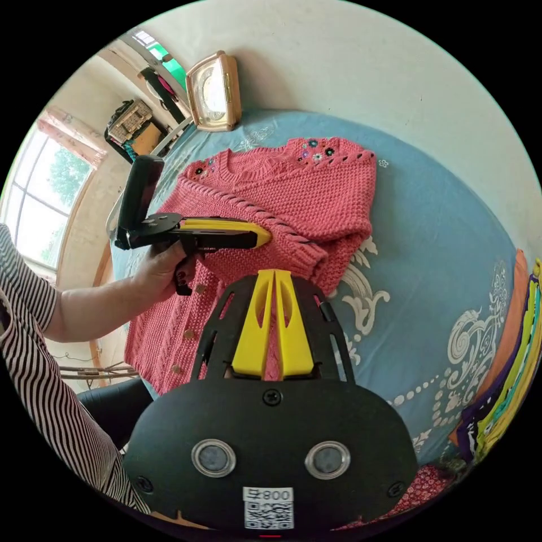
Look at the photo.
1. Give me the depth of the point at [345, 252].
8.3 in
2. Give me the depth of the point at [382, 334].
7.3 in
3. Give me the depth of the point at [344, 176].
8.8 in
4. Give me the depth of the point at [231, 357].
2.4 in
